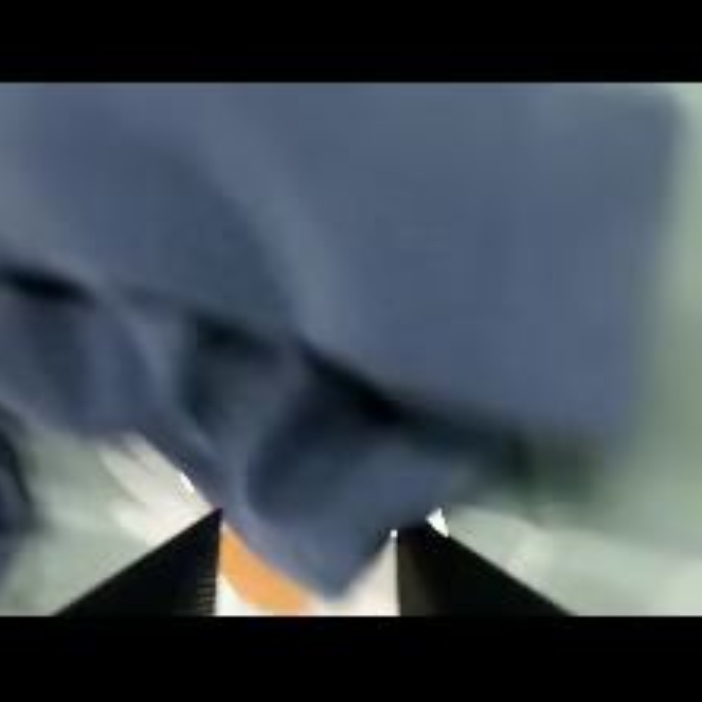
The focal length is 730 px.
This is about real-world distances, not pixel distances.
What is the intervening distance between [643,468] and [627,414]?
12 millimetres

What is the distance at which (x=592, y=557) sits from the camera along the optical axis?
0.509 ft

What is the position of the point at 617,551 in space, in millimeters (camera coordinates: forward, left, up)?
(151, -54, -41)

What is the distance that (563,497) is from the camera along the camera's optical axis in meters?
0.145

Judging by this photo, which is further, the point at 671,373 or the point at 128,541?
the point at 128,541

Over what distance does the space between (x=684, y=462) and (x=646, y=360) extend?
2.2 cm

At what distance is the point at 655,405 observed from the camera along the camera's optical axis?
5.06 inches

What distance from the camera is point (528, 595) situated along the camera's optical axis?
13.9 cm

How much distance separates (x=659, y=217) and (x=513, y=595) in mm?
73

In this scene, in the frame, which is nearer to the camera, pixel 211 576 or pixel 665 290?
pixel 665 290

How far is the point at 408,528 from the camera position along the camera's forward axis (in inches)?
6.83

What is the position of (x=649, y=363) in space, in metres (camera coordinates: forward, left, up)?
(0.125, -0.050, -0.002)

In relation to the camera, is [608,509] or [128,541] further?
[128,541]

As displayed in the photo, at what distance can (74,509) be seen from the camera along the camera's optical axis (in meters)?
0.268

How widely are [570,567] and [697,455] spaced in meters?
0.043

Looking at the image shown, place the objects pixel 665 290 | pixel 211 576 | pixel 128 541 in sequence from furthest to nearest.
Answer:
1. pixel 128 541
2. pixel 211 576
3. pixel 665 290

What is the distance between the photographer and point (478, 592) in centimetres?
14.0

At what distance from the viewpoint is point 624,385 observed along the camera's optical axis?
128mm

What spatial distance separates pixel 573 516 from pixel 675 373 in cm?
3.8

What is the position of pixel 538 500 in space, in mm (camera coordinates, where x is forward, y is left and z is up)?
(148, -38, -30)

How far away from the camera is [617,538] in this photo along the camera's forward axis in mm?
147

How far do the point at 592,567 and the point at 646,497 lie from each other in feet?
0.088

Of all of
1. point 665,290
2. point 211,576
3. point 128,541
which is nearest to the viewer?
point 665,290
